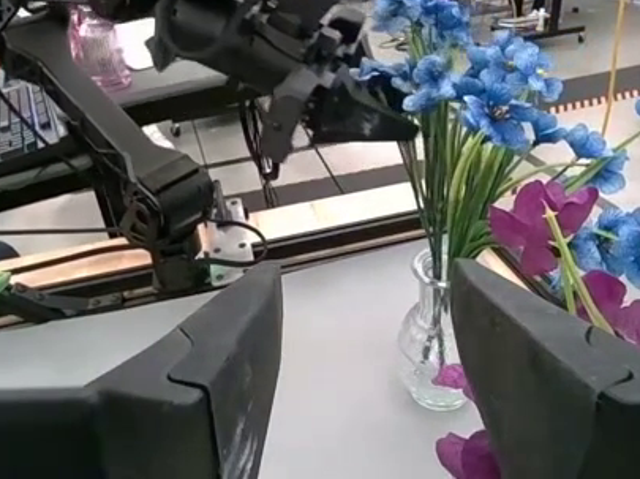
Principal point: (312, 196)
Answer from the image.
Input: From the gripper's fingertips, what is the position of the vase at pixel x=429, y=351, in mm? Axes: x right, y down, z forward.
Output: (78, 105, 298)
